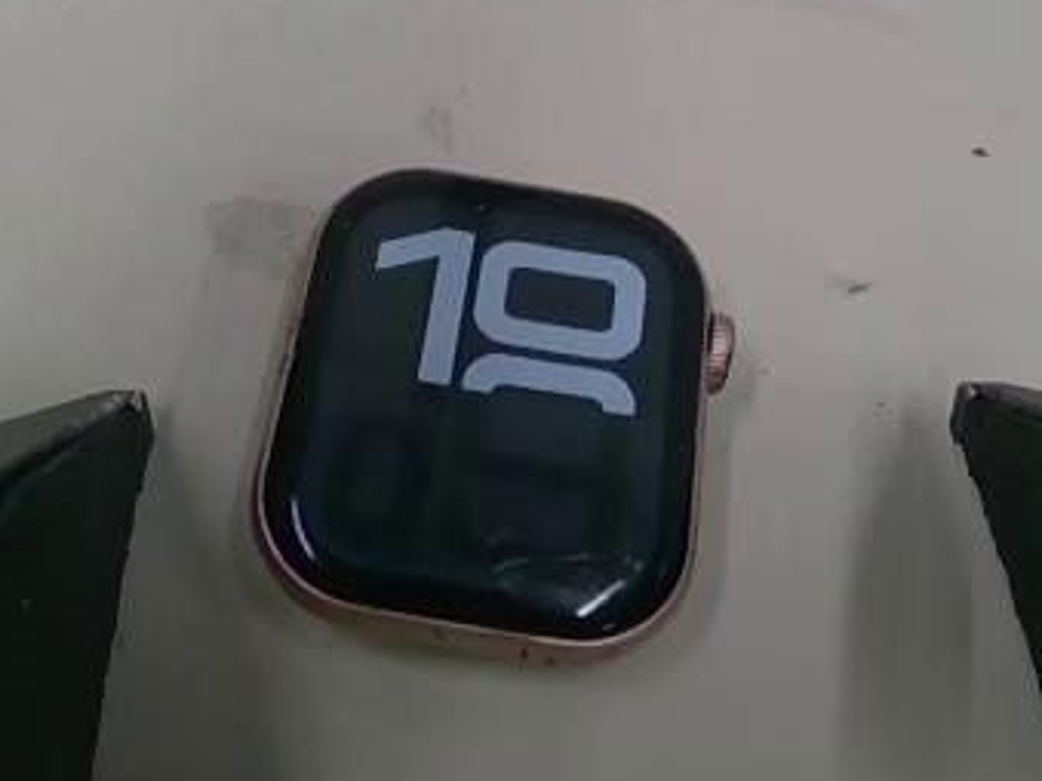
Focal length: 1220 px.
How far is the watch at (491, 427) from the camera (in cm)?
10.3
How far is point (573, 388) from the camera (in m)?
0.096
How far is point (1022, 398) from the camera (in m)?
0.095
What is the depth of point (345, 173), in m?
0.117
